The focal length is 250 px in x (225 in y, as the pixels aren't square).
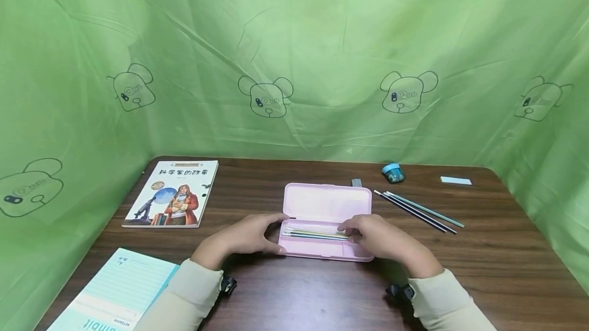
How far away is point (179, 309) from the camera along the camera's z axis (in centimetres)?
37.6

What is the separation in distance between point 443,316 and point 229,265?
39.0 cm

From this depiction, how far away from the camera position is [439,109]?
0.596 meters

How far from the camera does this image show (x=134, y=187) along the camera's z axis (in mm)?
671

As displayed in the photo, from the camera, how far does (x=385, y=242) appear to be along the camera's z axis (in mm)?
419

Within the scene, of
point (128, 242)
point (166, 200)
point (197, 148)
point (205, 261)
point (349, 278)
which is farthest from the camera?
point (197, 148)

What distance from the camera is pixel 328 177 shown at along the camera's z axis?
2.301ft

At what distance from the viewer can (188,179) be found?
67.6 cm

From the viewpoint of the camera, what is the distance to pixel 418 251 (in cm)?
40.1

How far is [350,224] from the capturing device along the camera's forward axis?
50.8cm

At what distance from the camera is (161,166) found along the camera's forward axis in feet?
2.343

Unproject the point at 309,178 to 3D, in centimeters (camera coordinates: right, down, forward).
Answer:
(4.2, 3.9, 70.1)

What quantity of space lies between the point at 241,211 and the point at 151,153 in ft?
1.125

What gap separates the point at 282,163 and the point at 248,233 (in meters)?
0.340

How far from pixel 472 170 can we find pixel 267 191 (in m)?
0.579

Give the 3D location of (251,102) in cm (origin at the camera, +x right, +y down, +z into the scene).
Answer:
(-10.1, -16.2, 59.2)

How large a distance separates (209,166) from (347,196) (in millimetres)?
393

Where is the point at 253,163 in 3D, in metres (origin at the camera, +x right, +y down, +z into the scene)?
(-0.123, -0.007, 0.755)

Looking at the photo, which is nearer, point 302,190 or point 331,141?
point 302,190

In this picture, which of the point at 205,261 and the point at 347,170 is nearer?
the point at 205,261

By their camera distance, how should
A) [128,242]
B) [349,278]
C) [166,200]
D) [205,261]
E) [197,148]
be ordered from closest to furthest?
[205,261] → [349,278] → [128,242] → [166,200] → [197,148]

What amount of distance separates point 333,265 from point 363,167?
33.7cm

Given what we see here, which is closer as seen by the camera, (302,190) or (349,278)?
(349,278)
